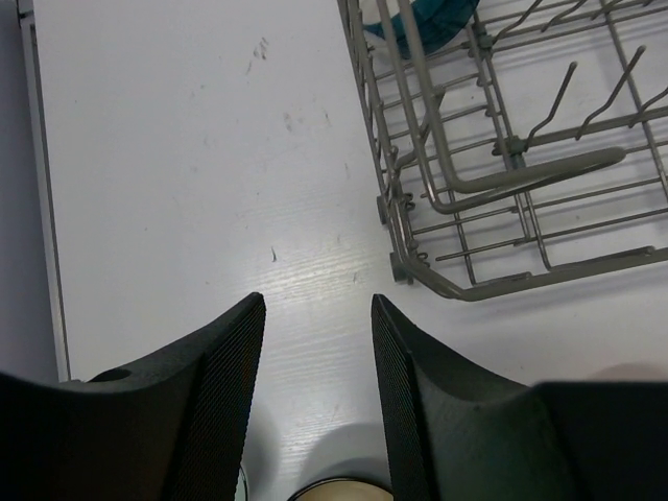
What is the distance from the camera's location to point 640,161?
14.27 inches

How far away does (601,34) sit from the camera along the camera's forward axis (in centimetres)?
37.9

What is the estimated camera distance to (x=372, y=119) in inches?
15.54

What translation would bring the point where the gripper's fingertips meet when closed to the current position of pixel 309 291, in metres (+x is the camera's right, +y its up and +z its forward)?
(-0.016, -0.018, 0.234)

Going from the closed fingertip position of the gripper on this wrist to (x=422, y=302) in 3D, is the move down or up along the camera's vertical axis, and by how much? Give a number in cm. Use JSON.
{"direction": "down", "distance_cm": 2.7}

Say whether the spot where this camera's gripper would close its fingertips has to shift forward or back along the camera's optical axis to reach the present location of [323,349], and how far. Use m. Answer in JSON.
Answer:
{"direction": "forward", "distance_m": 0.225}

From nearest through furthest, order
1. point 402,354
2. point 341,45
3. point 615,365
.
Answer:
point 402,354, point 615,365, point 341,45

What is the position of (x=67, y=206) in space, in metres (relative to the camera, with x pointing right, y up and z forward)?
(-0.279, 0.050, 0.425)

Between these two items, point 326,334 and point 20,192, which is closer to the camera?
point 326,334

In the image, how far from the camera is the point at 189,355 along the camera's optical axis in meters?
0.09

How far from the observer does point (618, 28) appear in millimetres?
377

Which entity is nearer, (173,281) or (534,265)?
(534,265)

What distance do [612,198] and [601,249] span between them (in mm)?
48

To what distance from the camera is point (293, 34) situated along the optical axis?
422 mm

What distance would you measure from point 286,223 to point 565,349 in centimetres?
27.4

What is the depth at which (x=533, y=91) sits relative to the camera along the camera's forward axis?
0.38 meters

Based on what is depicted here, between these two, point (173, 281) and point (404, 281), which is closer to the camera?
point (404, 281)

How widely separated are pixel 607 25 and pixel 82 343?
591 mm

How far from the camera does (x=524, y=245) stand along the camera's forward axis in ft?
1.20

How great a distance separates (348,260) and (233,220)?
0.12 meters

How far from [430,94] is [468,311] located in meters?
0.25

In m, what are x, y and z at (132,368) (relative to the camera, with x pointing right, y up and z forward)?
(-0.039, -0.022, 0.079)

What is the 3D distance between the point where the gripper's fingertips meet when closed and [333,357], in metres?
0.24

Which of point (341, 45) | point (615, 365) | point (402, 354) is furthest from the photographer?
point (341, 45)

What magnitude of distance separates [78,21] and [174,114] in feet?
0.56

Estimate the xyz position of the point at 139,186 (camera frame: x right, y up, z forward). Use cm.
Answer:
(-19.9, 6.9, 41.8)

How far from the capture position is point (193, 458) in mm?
76
